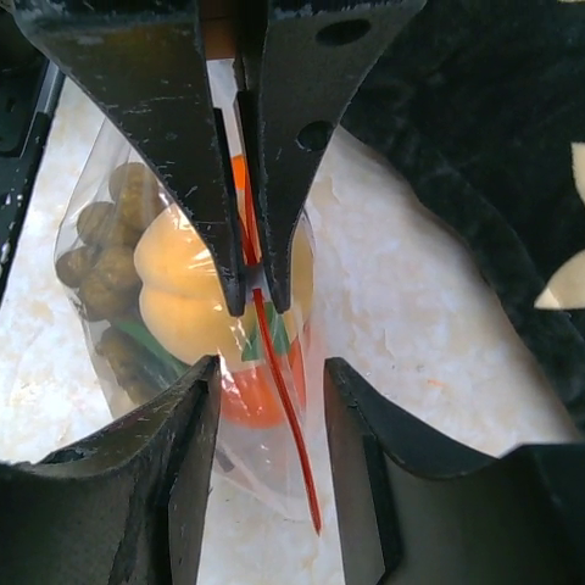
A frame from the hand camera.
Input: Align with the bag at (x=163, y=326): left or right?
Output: Left
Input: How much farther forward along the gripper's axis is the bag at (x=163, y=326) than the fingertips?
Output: Approx. 0.035 m
